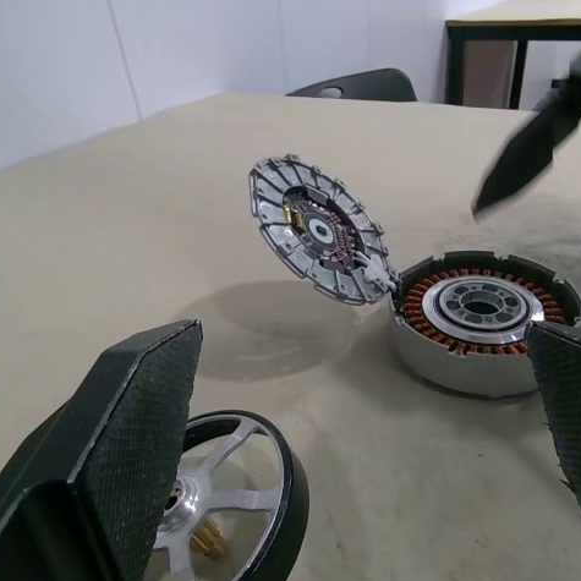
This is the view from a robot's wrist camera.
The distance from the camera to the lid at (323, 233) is 23.0 centimetres.
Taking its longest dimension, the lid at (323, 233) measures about 8.5 centimetres.
